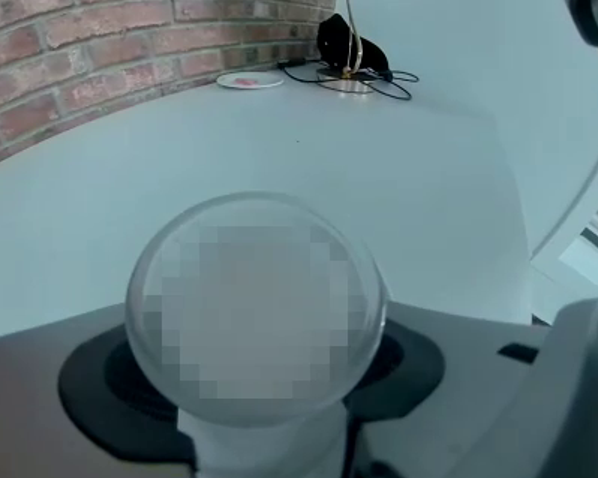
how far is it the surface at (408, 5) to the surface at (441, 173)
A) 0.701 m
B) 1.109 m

A) 0.701 m

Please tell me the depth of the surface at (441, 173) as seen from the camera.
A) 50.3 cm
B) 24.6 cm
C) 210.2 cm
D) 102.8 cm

B) 24.6 cm

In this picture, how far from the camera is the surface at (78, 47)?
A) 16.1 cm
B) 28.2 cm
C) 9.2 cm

A) 16.1 cm

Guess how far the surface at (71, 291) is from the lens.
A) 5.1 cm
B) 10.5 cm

B) 10.5 cm

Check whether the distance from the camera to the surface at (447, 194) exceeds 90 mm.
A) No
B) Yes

B) Yes

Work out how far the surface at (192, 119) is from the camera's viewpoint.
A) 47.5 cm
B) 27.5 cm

B) 27.5 cm

